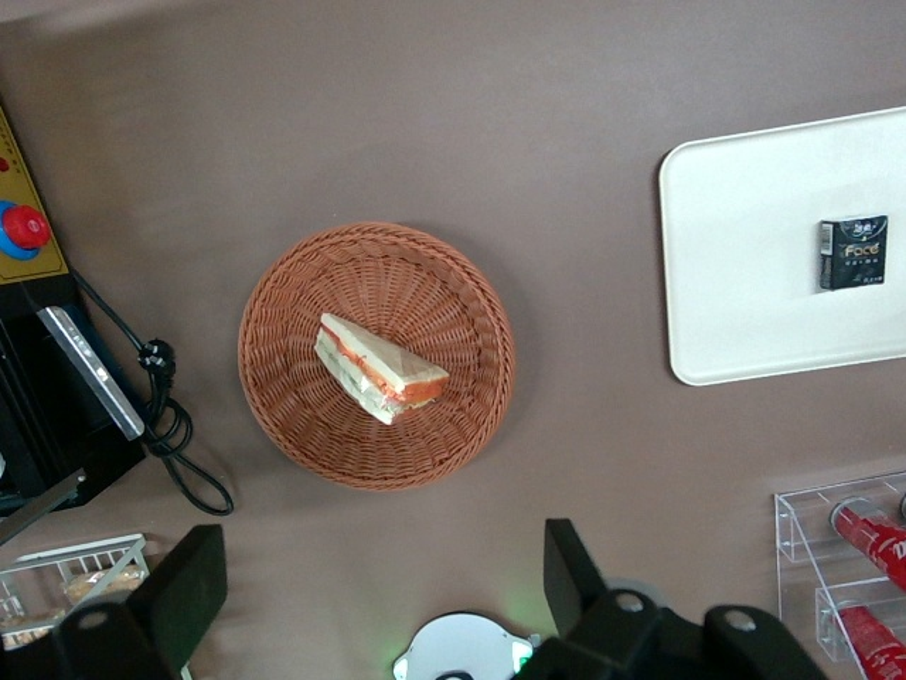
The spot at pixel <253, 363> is 5 cm above the work surface.
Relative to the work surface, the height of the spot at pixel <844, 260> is 3 cm.
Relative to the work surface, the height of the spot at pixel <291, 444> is 5 cm.
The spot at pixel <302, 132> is 0 cm above the work surface.
